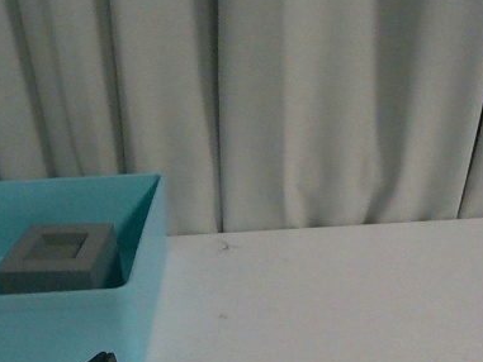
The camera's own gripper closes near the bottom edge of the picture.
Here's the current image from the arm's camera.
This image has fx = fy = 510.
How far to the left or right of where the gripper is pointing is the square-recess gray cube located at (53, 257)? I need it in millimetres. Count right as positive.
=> -208
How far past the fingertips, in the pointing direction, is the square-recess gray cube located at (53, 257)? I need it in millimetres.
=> 338
